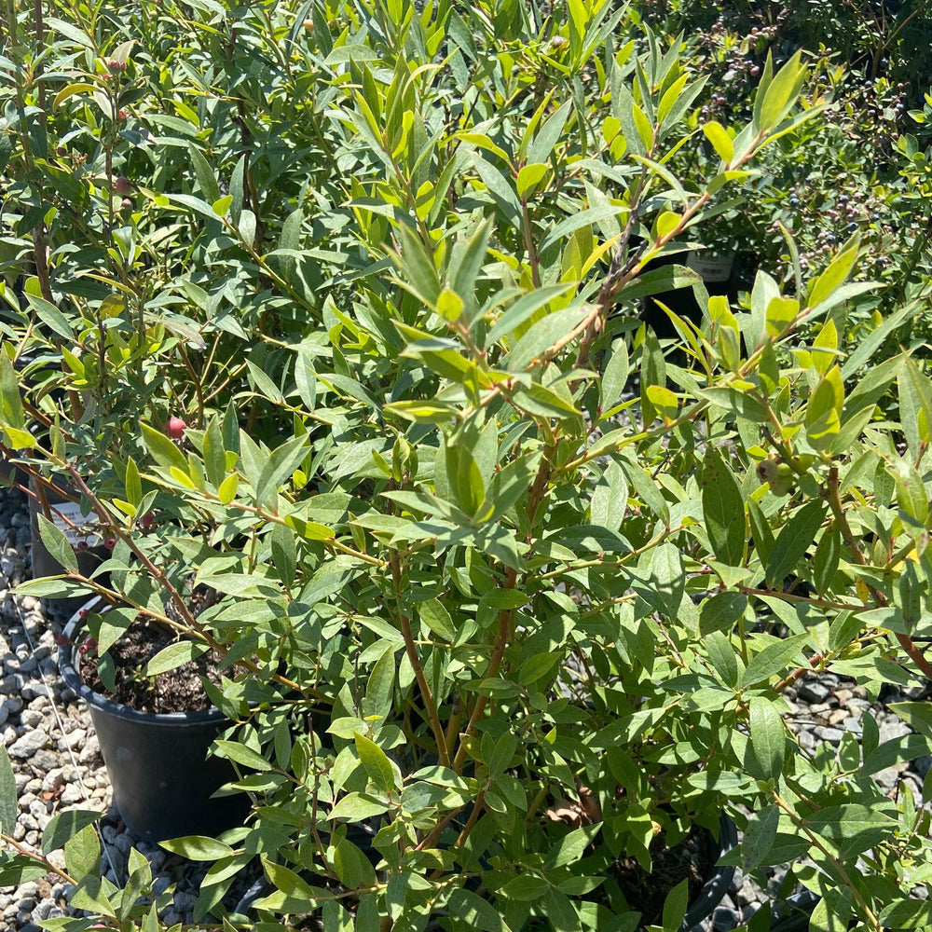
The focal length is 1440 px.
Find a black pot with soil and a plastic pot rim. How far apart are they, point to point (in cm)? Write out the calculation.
Black pot with soil: at (156, 757), depth: about 142.5 cm
Plastic pot rim: at (111, 704), depth: about 140.7 cm
Offset in the image plane: about 6.8 cm
Depth offset = 142.5 - 140.7 = 1.8 cm
Straight-line distance = sqrt(offset in the image plane^2 + depth offset^2) = sqrt(6.8^2 + 1.8^2) = 7.0 cm
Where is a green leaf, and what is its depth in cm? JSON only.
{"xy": [722, 509], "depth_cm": 93.8}
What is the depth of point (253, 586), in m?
0.994
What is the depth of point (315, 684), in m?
1.099
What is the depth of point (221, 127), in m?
1.304
